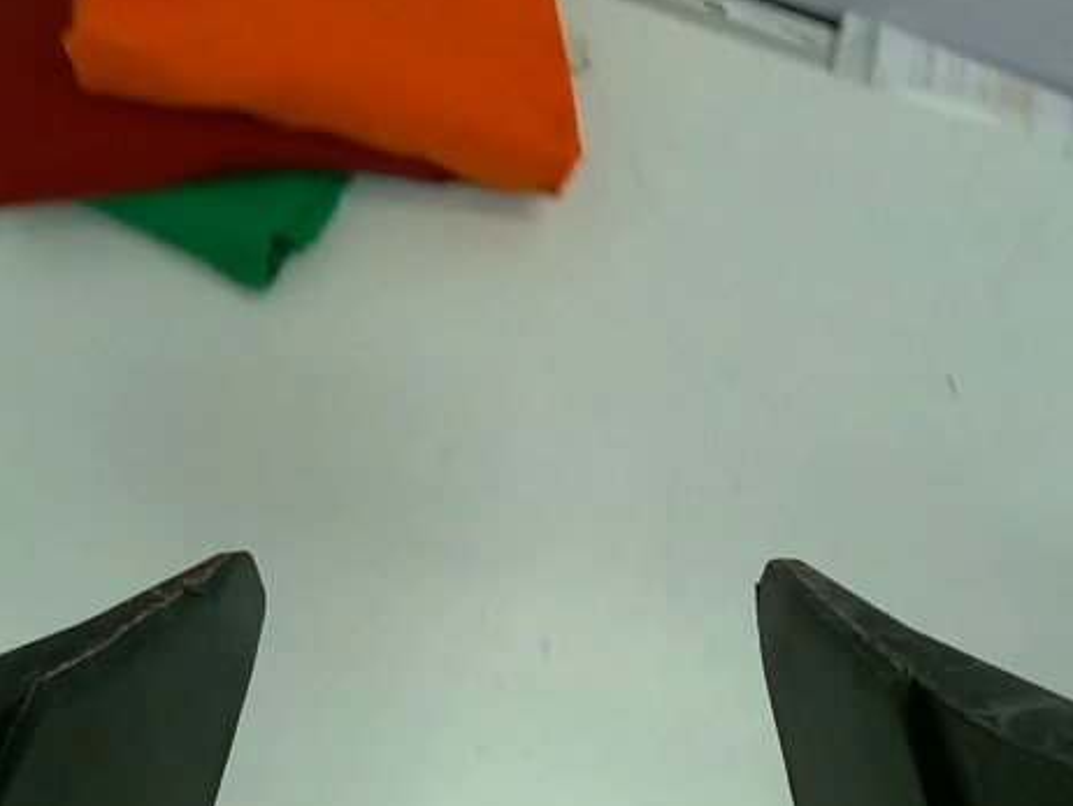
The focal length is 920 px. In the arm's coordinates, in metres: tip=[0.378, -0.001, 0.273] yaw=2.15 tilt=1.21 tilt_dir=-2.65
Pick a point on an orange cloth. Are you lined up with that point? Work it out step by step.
Orange cloth: at (398, 31)
Going straight down, the gripper lands at: (391, 694)
Gap right in the picture ≈ -0.017 m
Gap up in the picture ≈ 0.268 m
Picture right, in the arm's axes = (cos(yaw), sin(yaw)) = (cos(2.15), sin(2.15)) = (-0.547, 0.837)
Picture up, in the arm's axes = (-sin(yaw), cos(yaw)) = (-0.837, -0.547)
Move = gap right × picture right + gap up × picture up = -0.017 × (-0.547, 0.837) + 0.268 × (-0.837, -0.547) = (-0.215, -0.161) m
New position = tip + move = (0.378, -0.001) + (-0.215, -0.161) = (0.163, -0.162) m
Length of the move = √((-0.215)² + (-0.161)²) = 0.269 m
Lined up (within 0.02 m)? 0.269 ≥ 0.02, so no
